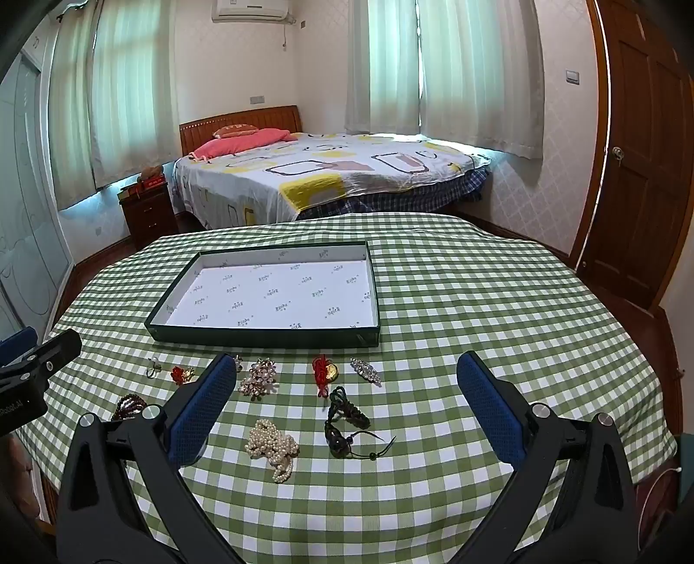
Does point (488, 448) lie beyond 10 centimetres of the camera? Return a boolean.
True
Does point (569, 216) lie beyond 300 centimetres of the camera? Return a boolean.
False
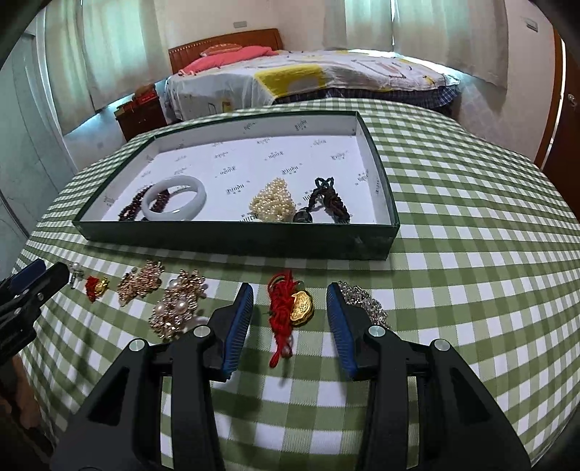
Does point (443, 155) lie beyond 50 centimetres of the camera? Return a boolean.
False
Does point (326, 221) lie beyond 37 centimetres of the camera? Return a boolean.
False
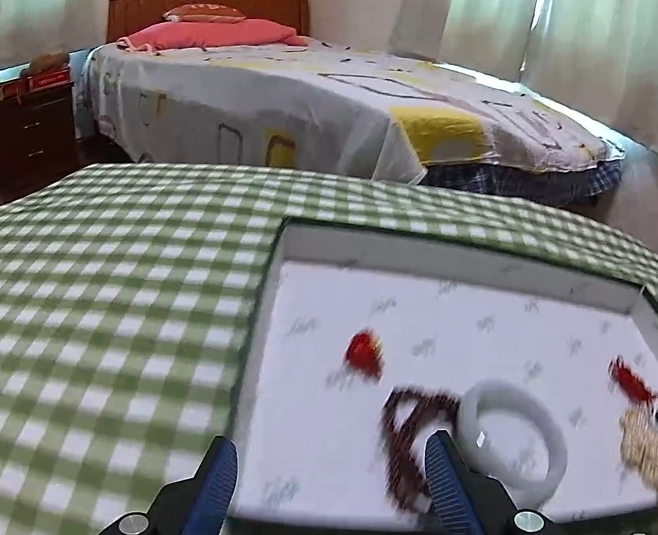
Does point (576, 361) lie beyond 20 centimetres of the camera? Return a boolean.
True
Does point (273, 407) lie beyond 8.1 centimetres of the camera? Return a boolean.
True
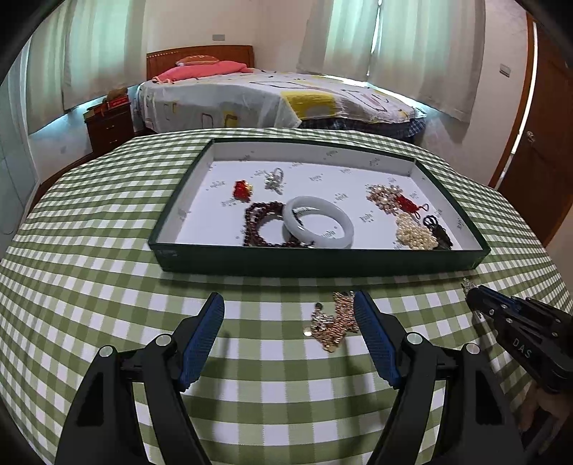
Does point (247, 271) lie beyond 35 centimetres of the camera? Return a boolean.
False
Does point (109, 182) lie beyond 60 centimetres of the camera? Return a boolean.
False
